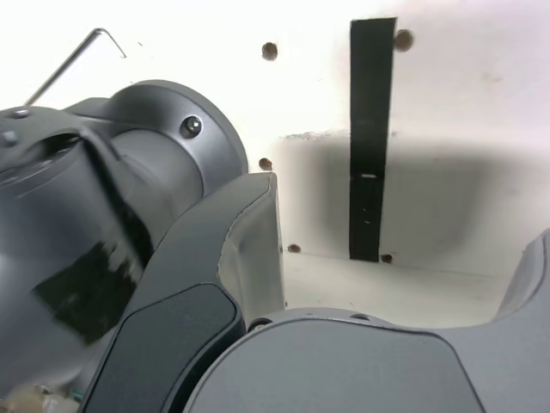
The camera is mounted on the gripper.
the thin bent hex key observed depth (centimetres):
19.1
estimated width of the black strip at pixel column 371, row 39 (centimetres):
1.9
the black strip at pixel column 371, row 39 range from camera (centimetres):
15.5
